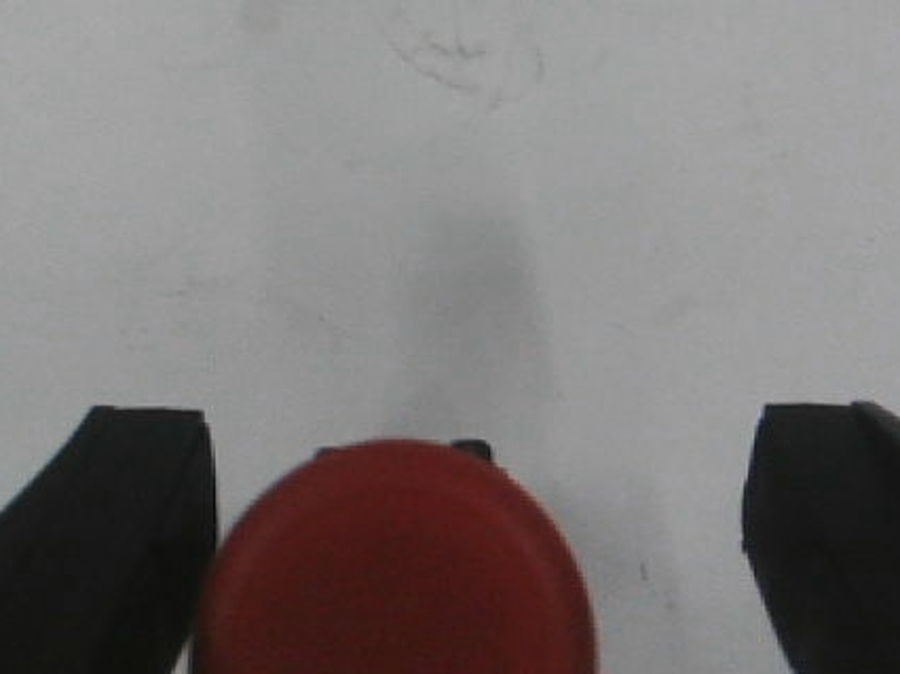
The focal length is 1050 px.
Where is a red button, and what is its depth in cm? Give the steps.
Pixel: (394, 601)
Opposite edges: (205, 592), (584, 592)
Apparent size = 584 - 205 = 379 px
Actual size ≈ 3.6 cm
Depth = focal length × actual size / apparent size = 1050 × 3.6 / 379 = 10.0 cm
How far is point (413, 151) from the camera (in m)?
0.195
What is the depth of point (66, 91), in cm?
19.8
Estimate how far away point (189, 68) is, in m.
0.199
